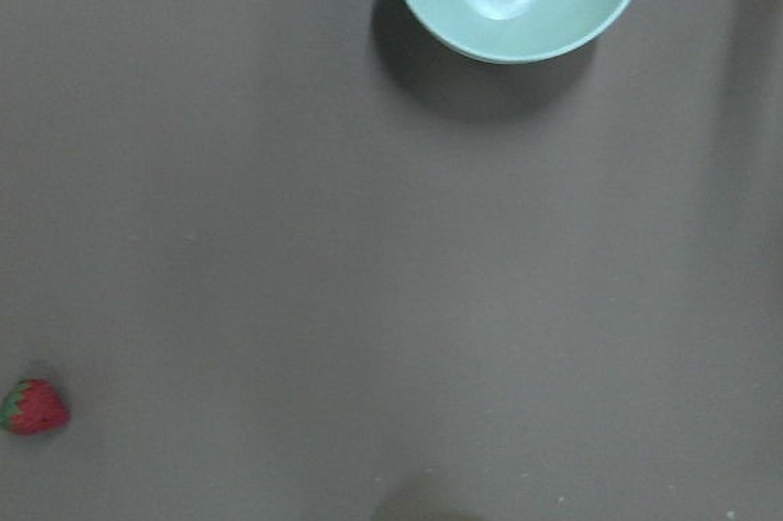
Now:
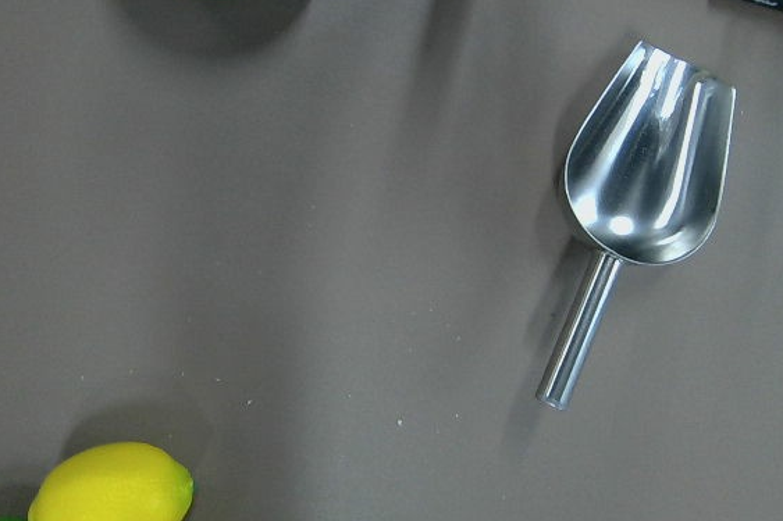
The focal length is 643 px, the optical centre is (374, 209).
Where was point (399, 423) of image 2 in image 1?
[730, 514]
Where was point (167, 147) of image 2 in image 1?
[450, 224]
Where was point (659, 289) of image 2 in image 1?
out of view
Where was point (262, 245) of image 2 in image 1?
[561, 324]
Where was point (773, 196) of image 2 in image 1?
out of view
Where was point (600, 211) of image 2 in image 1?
out of view
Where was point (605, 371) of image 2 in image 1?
out of view
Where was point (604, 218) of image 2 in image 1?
out of view
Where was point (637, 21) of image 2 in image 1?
out of view
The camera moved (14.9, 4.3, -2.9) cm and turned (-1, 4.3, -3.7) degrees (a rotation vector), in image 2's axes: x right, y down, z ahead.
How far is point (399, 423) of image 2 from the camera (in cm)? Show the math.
Same point in image 1: (730, 514)
Lens distortion: small
Corrected for the turn = (730, 514) rotated by (1, -4.3, 3.7) degrees = (648, 509)
Shift in x = 648 − 399 = 249 px
Pixels from centre = 648 − 374 = 274 px
Depth = (focal length × move right − pixels from centre × move ahead) ÷ shift = (643 × 14.9 − 274 × (-2.9)) ÷ 249 = (9580.7 − (-794.6)) ÷ 249 = 10375.3 ÷ 249 = 41.7 cm
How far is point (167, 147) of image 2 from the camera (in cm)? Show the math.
Same point in image 1: (450, 224)
Lens distortion: small
Corrected for the turn = (450, 224) rotated by (1, -4.3, 3.7) degrees = (401, 216)
Shift in x = 401 − 167 = 234 px
Pixels from centre = 401 − 374 = 27 px
Depth = (focal length × move right − pixels from centre × move ahead) ÷ shift = (643 × 14.9 − 27 × (-2.9)) ÷ 234 = (9580.7 − (-78.3)) ÷ 234 = 9659 ÷ 234 = 41.3 cm
